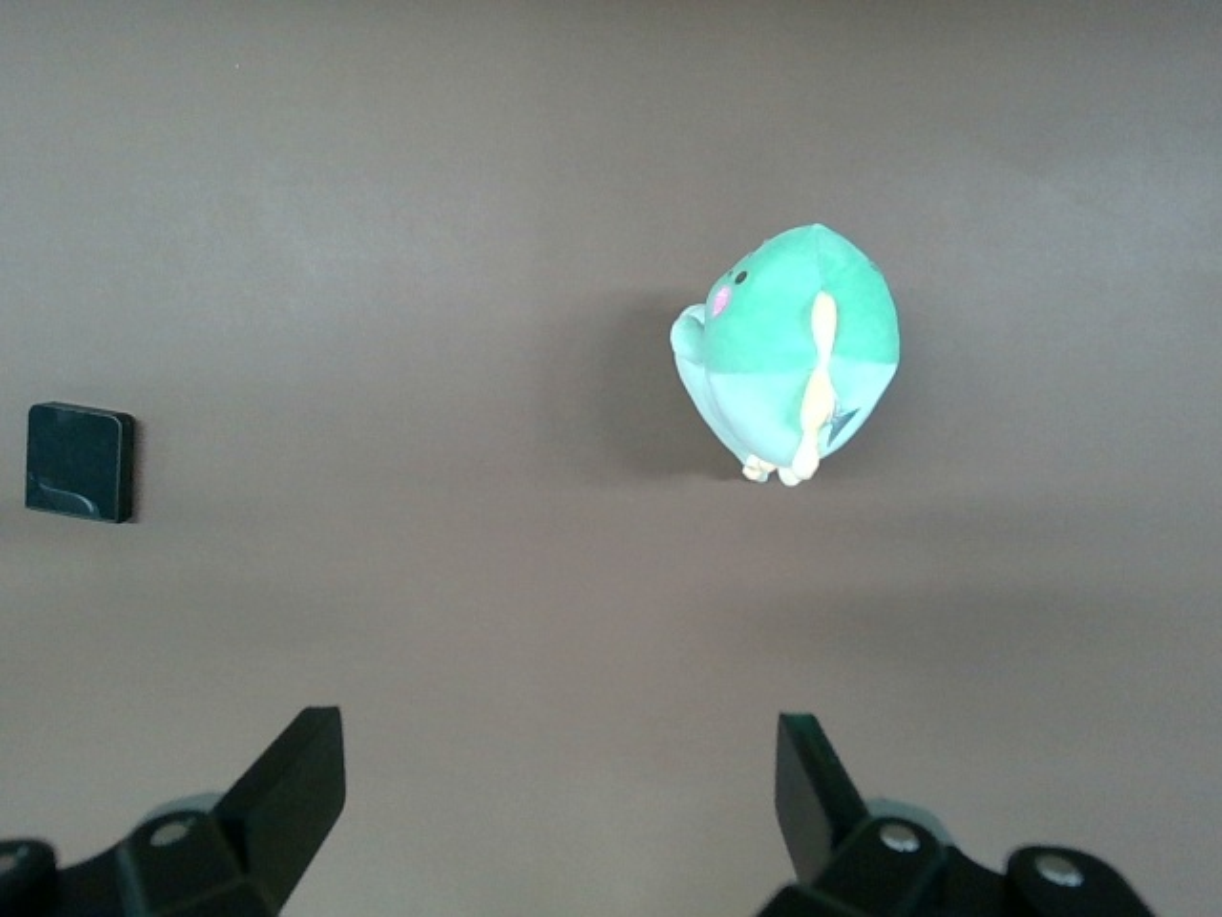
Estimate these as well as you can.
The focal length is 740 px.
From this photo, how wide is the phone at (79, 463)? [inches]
3.1 in
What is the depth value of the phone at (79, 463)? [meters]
0.555 m
